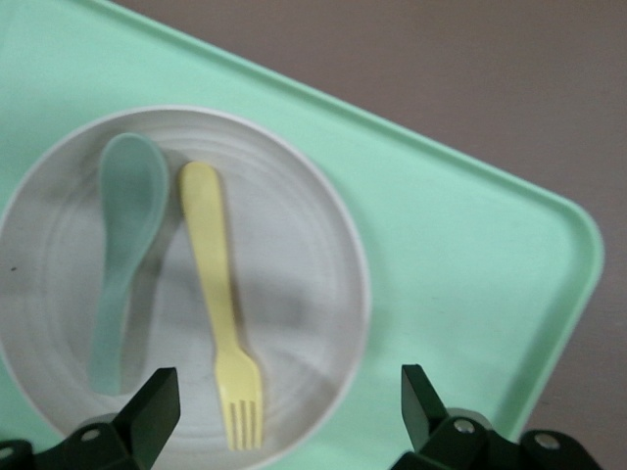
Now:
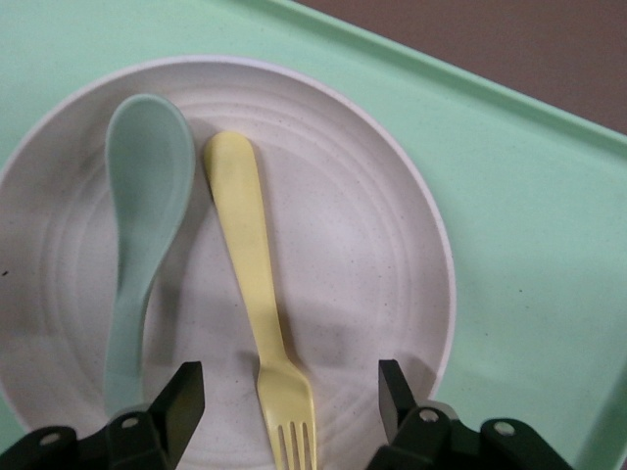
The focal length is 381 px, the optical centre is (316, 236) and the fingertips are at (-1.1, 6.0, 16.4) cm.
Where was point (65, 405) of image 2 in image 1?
[54, 376]
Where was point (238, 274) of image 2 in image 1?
[201, 277]
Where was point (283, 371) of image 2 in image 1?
[236, 357]
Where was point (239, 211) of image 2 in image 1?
[204, 225]
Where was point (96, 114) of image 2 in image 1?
[92, 145]
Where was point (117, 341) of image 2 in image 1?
[101, 327]
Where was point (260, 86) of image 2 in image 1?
[222, 127]
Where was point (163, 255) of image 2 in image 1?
[140, 258]
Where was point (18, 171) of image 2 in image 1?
[29, 188]
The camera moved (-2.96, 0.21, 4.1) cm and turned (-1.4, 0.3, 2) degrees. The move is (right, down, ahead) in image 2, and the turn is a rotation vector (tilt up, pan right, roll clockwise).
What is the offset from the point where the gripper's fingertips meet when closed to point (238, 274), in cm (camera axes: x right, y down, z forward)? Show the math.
In image 1: (201, 277)
Lens distortion: small
Corrected for the turn = (201, 277) rotated by (1.4, -0.3, -2) degrees = (200, 272)
Disparity in x = 200 - 238 = -38 px
Pixels from centre = 200 - 316 = -116 px
Depth = (focal length * move right - pixels from centre * move ahead) / disparity = (381 * (-2.96) - (-116) * 4.1) / (-38) = (-1127.76 - (-475.6)) / (-38) = -652.16 / (-38) = 17.2 cm
Right of the camera = (x - centre x) * depth / focal length = (238 - 316) * 17.2 / 381 = -3.5 cm
Down from the camera = (y - centre y) * depth / focal length = (274 - 236) * 17.2 / 381 = 1.7 cm
From the fingertips = (right, down, depth) - fingertips = (-3.5, 1.7, 17.2) - (-1.1, 6.0, 16.4) = (-2.4, -4.3, 0.8) cm
Between the fingers? no
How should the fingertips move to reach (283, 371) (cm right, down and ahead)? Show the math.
In image 1: (236, 357)
Lens distortion: small
Corrected for the turn = (236, 357) rotated by (1.4, -0.3, -2) degrees = (239, 350)
Disparity in x = 239 - 283 = -44 px
Pixels from centre = 239 - 316 = -77 px
Depth = (focal length * move right - pixels from centre * move ahead) / disparity = (381 * (-2.96) - (-77) * 4.1) / (-44) = (-1127.76 - (-315.7)) / (-44) = -812.06 / (-44) = 18.5 cm
Right of the camera = (x - centre x) * depth / focal length = (283 - 316) * 18.5 / 381 = -1.6 cm
Down from the camera = (y - centre y) * depth / focal length = (371 - 236) * 18.5 / 381 = 6.6 cm
From the fingertips = (right, down, depth) - fingertips = (-1.6, 6.6, 18.5) - (-1.1, 6.0, 16.4) = (-0.5, 0.6, 2.1) cm
Between the fingers? no
